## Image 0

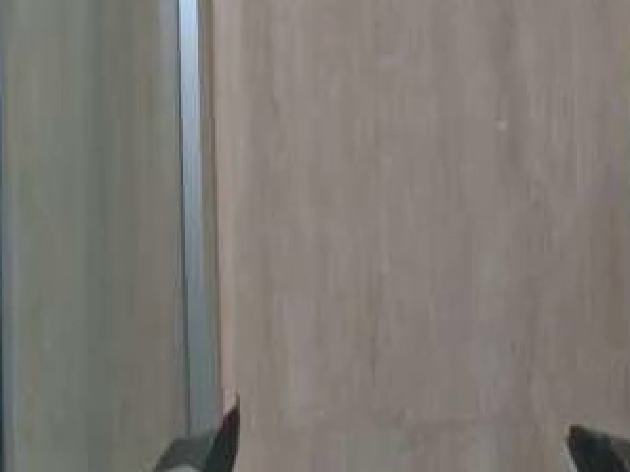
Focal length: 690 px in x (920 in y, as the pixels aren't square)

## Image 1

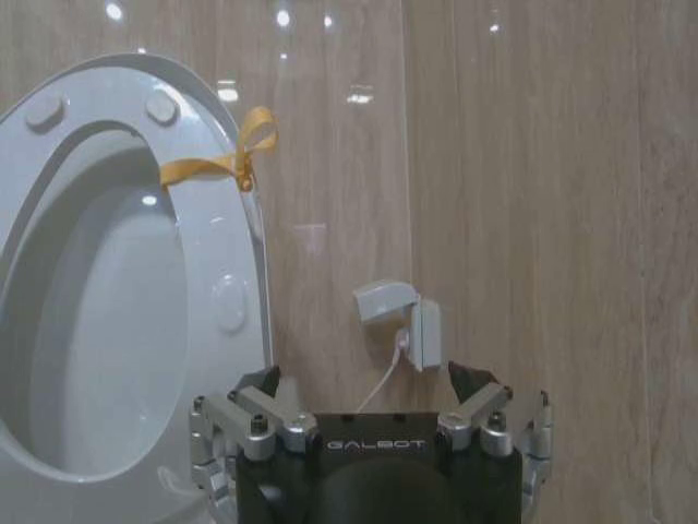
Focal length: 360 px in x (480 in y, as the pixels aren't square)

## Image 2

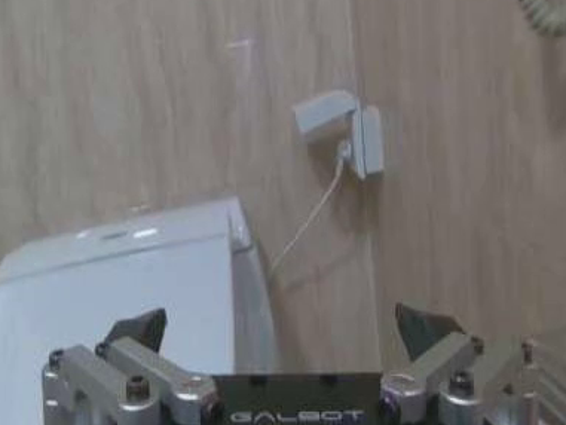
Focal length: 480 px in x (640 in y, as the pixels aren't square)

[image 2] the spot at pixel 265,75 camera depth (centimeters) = 95.7
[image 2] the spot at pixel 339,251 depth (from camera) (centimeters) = 102.5
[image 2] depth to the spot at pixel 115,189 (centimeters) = 97.3
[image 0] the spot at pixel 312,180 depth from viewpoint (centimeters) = 80.1
